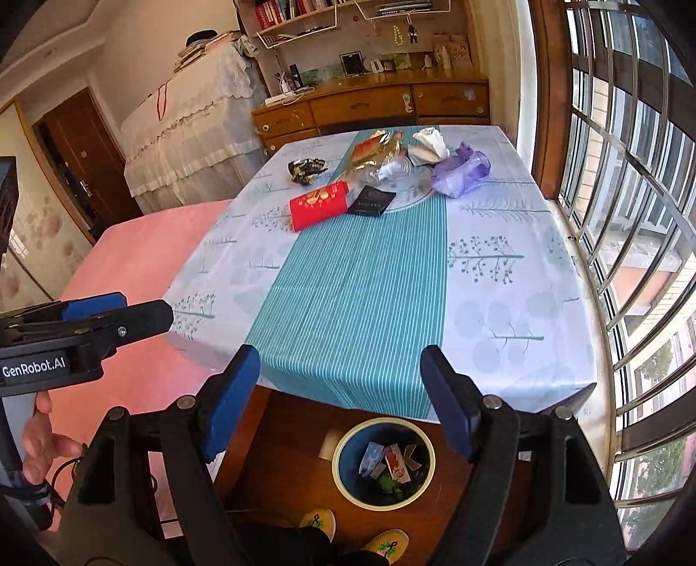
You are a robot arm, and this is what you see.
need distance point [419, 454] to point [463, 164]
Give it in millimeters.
Roughly 721 millimeters.
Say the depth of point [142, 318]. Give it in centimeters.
Roughly 11.3 centimeters.
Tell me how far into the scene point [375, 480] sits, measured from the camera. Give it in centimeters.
Roughly 64.0 centimeters.
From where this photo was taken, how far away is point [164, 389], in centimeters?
Roughly 46.3 centimeters.
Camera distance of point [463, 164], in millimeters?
Roughly 345 millimeters.
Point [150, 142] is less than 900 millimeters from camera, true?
No.
